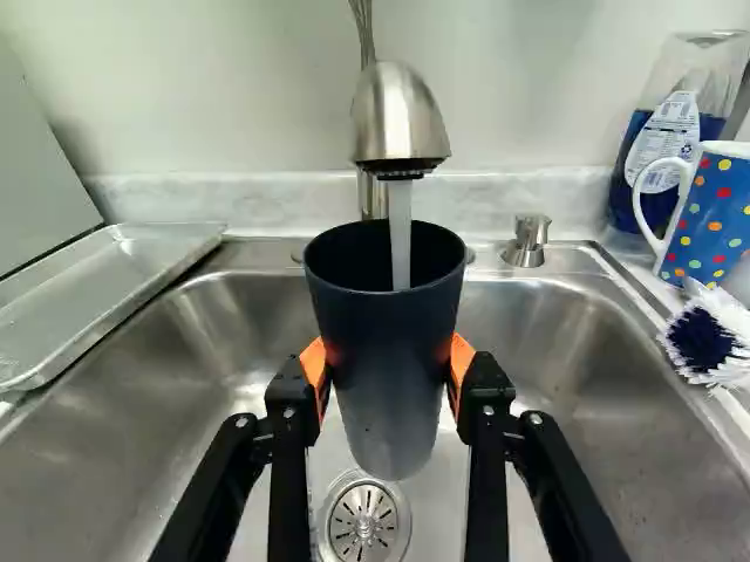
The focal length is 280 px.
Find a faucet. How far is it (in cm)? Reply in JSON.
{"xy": [524, 252], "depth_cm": 36.9}
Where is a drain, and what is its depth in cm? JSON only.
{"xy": [366, 526], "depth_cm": 34.4}
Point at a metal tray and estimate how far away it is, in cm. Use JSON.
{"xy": [61, 303], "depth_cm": 34.3}
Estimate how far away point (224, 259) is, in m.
0.424
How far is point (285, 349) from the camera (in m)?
0.448
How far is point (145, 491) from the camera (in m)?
0.323
